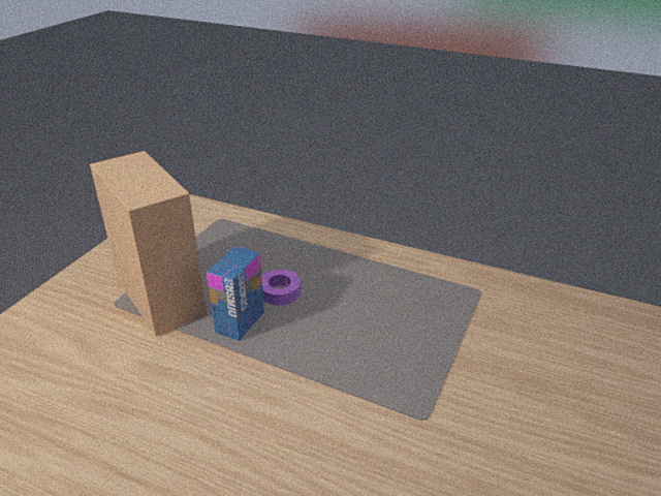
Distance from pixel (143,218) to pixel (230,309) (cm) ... 15.1
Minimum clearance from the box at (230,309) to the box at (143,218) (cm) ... 2.9
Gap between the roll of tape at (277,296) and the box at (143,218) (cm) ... 7.8
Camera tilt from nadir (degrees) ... 56
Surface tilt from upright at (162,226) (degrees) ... 0
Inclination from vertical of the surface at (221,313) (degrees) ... 0
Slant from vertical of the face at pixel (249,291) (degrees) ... 0
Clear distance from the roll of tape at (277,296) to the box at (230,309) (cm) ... 1.9
